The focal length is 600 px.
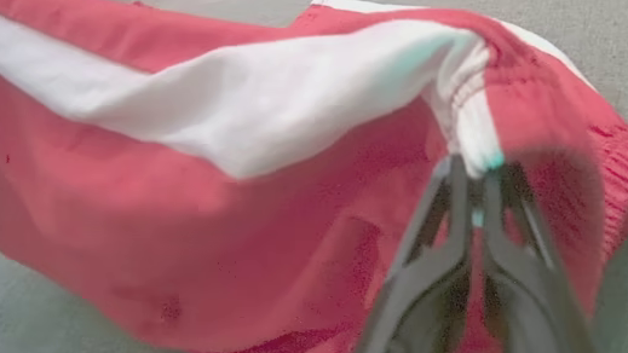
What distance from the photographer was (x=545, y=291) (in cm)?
7.1

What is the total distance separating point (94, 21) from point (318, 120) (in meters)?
0.102

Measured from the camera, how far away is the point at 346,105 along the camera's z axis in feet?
0.376

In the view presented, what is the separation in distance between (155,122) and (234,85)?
0.108 ft

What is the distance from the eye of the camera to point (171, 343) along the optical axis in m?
0.207

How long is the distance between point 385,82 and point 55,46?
12.7 cm

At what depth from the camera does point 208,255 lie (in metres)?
0.173

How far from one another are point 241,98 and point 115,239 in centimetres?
7.1

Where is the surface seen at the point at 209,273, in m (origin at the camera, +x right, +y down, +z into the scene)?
(-0.027, 0.026, 0.180)

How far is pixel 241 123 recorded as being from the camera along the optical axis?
0.445ft

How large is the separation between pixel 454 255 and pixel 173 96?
0.097m

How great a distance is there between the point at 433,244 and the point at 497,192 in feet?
0.041

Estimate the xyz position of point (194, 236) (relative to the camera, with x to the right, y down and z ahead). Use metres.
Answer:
(-0.029, 0.015, 0.167)

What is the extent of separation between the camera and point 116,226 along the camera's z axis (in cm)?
18.2

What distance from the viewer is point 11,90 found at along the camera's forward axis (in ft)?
0.727

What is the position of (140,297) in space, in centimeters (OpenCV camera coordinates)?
(-5.0, 3.6, 20.3)

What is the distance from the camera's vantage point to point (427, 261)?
0.264 ft

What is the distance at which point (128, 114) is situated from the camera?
0.169 meters
